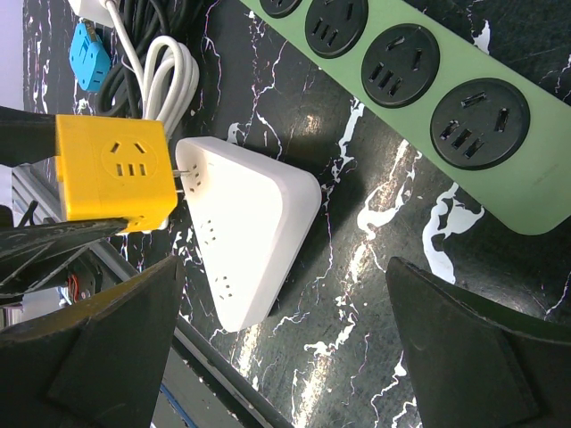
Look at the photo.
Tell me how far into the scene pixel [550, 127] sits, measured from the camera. approximately 12.7 cm
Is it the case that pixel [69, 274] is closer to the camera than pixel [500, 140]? no
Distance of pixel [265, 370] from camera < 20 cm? no
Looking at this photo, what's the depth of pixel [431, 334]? approximately 10.2 cm
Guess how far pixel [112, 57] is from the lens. approximately 38.3 cm
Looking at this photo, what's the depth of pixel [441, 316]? approximately 9.5 cm
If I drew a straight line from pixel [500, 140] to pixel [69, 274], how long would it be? approximately 55.7 cm
